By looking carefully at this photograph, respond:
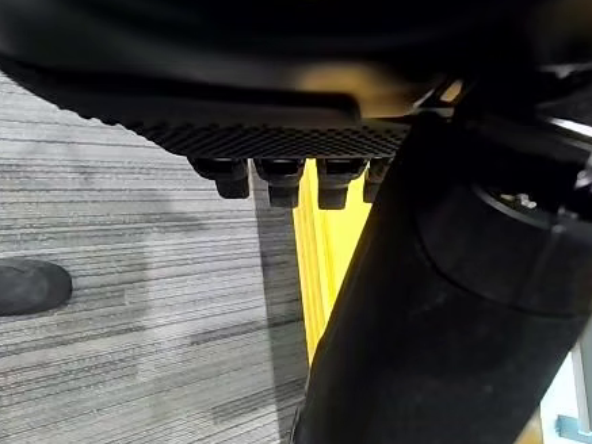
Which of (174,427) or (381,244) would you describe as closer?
(381,244)

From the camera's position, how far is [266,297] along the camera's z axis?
67.9 cm

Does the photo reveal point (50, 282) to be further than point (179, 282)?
No

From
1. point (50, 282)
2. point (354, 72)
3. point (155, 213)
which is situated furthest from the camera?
point (155, 213)

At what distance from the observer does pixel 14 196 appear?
51.6cm

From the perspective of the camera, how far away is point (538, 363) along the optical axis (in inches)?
2.70

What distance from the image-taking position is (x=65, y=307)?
0.532 meters

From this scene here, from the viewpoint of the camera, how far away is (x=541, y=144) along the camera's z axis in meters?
0.062

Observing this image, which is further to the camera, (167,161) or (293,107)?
(167,161)

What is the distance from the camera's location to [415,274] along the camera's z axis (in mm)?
69

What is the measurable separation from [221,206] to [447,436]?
595mm

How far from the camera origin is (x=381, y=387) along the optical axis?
0.076 meters

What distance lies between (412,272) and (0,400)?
59.2 cm

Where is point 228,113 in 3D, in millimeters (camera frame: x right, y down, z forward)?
(-11, -17, 66)

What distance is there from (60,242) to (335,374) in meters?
0.544

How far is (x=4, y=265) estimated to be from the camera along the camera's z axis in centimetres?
50.2

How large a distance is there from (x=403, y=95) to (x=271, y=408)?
690 millimetres

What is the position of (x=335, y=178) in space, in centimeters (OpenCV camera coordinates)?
(1.4, -1.5, 14.1)

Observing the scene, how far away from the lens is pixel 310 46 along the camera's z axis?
0.053m

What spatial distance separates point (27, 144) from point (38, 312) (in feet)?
0.675

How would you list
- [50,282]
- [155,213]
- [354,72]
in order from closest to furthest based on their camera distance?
[354,72], [50,282], [155,213]

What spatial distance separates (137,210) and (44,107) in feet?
0.546

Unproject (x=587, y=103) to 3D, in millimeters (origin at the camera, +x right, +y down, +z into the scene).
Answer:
(41, -17, 57)
